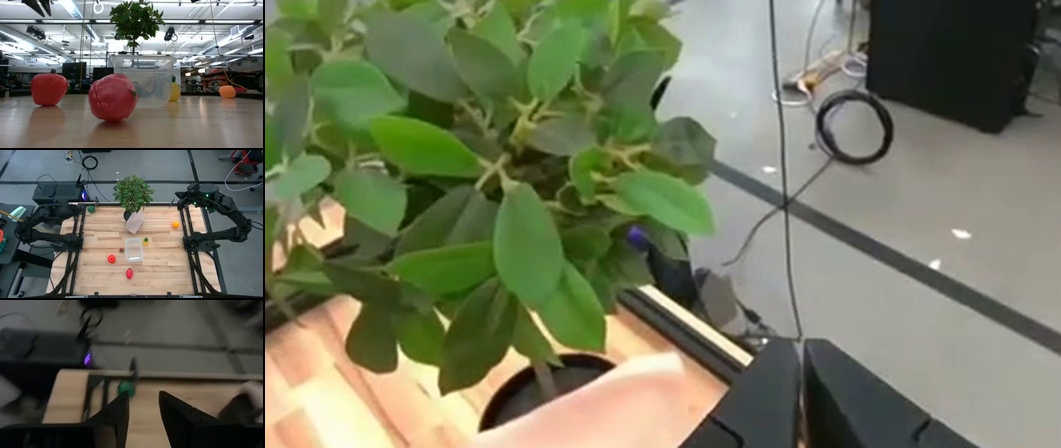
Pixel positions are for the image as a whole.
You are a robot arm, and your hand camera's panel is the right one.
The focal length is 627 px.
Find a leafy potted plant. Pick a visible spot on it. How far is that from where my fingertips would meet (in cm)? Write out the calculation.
Where the fingertips would meet: at (808, 363), depth ≈ 10.9 cm
Leafy potted plant: at (465, 156), depth ≈ 23.9 cm
Ahead = object depth - fingertip depth = 23.9 - 10.9 = 13.0 cm
Right of the fingertips ≈ -11.8 cm
Down from the fingertips ≈ -5.7 cm
Distance = √(ahead² + right² + down²) = √(13.0² + (-11.8)² + (-5.7)²) = 18.5 cm
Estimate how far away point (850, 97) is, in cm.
242.7
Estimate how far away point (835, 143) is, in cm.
244.4
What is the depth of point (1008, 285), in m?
1.90
